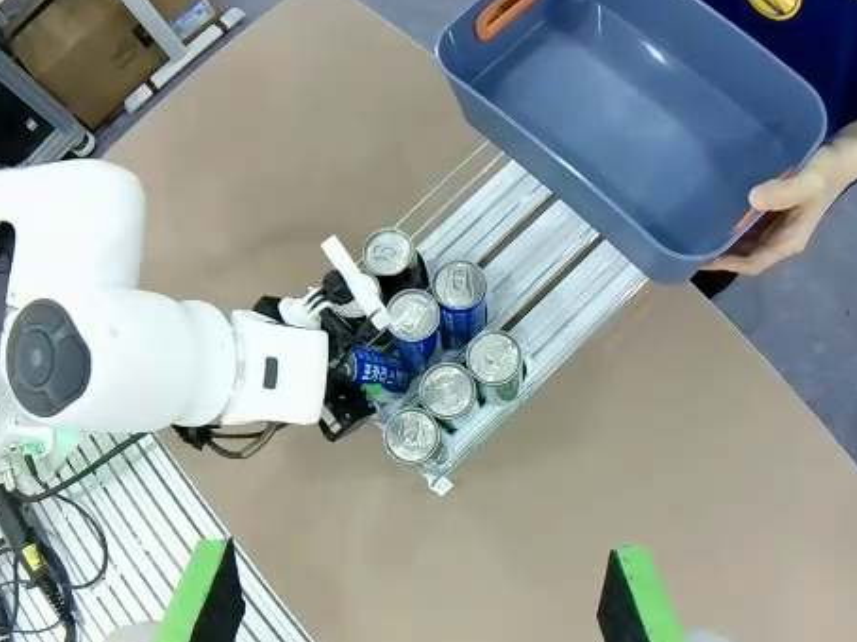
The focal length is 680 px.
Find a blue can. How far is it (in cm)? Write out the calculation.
Pixel: (414, 310)
Edge pixels: (392, 333), (439, 329)
Apparent size = √((439 − 392)² + (333 − 329)²) = 47 px
Real size ≈ 4.3 cm
Depth = focal length × real size ÷ apparent size = 680 × 4.3 ÷ 47 = 62.2 cm
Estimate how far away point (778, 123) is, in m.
0.488
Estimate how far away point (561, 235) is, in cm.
76.9
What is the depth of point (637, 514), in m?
0.702
